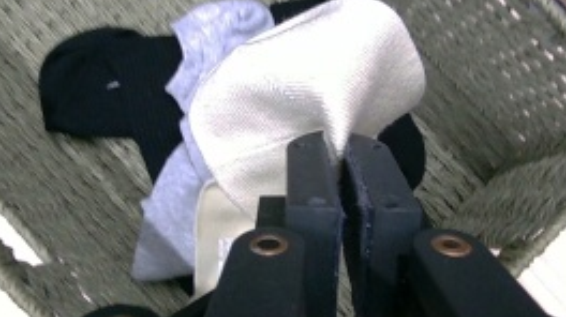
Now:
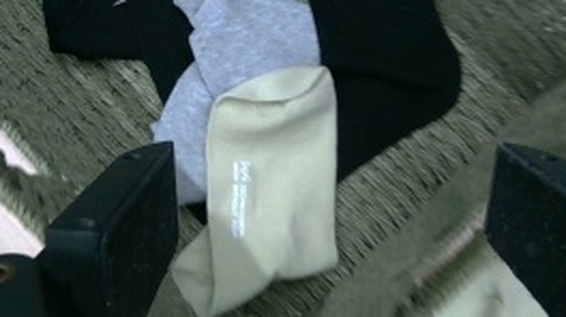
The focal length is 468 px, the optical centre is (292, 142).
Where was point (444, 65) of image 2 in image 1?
[410, 147]
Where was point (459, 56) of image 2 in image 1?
[423, 139]
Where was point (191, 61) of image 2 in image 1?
[181, 143]
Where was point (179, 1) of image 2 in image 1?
[170, 88]
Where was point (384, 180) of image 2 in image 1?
hidden
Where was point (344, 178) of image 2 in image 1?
hidden
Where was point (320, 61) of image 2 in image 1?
hidden
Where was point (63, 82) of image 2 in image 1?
[55, 157]
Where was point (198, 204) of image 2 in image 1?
[185, 277]
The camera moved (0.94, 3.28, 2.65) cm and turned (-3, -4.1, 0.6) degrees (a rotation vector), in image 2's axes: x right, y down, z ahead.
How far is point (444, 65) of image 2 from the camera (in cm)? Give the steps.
Match in image 1: (410, 147)
Lens distortion: small
Corrected for the turn = (410, 147) rotated by (3, 4.1, -0.6) degrees = (446, 121)
Disparity in y = 121 - 65 = 56 px
Pixels from centre = 121 - 142 = -21 px
Depth = (focal length * move down - pixels from centre * move ahead) / disparity = (468 * 3.28 - (-21) * 2.65) / 56 = (1535.04 - (-55.65)) / 56 = 1590.69 / 56 = 28.4 cm
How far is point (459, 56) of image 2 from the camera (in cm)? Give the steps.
Match in image 1: (423, 139)
Lens distortion: small
Corrected for the turn = (423, 139) rotated by (3, 4.1, -0.6) degrees = (460, 113)
Disparity in y = 113 - 56 = 57 px
Pixels from centre = 113 - 142 = -29 px
Depth = (focal length * move down - pixels from centre * move ahead) / disparity = (468 * 3.28 - (-29) * 2.65) / 57 = (1535.04 - (-76.85)) / 57 = 1611.89 / 57 = 28.3 cm
